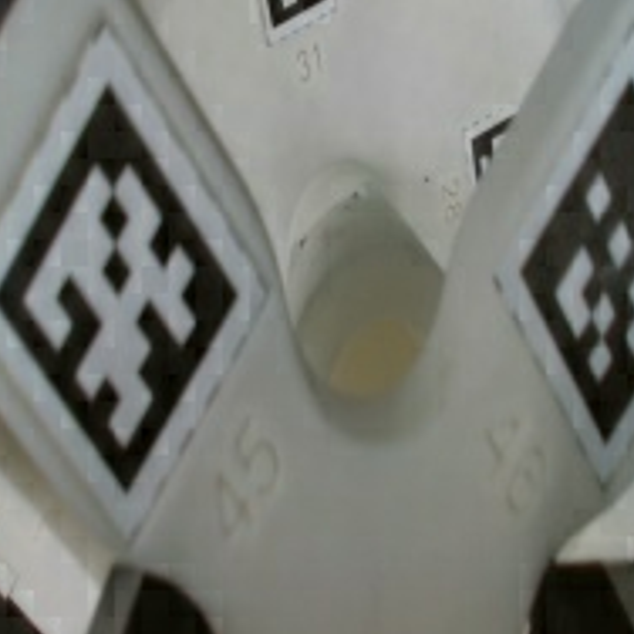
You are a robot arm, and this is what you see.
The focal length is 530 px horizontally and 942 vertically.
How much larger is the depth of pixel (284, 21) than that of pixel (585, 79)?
About 12.6 cm further away.

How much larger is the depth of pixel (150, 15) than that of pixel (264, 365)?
About 11.9 cm further away.

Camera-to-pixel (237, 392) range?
That's 6.6 cm.

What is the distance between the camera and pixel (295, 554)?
Looks like 7.2 cm.

